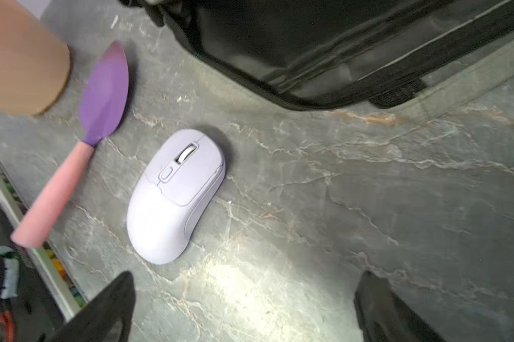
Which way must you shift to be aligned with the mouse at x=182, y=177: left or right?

left

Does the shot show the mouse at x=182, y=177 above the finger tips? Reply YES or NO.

YES

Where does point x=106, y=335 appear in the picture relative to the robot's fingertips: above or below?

below

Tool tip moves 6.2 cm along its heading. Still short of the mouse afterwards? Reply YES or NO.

YES

